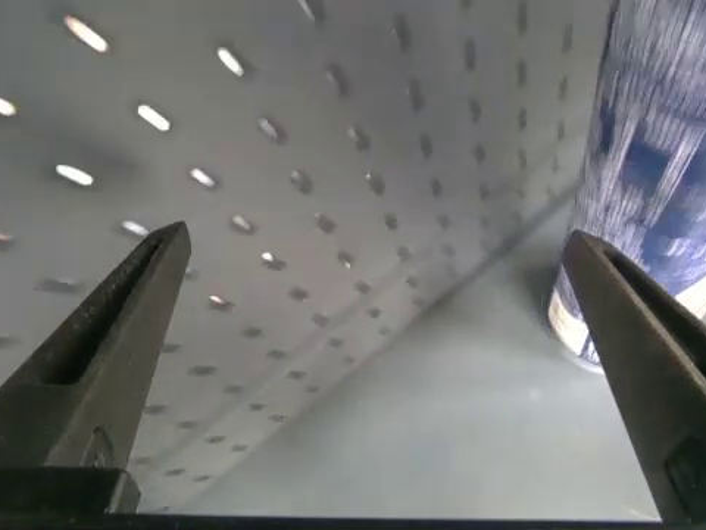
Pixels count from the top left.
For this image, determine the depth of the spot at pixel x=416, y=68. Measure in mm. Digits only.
163
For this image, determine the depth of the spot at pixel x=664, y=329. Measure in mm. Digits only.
92
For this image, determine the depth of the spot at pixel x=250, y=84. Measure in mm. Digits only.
132
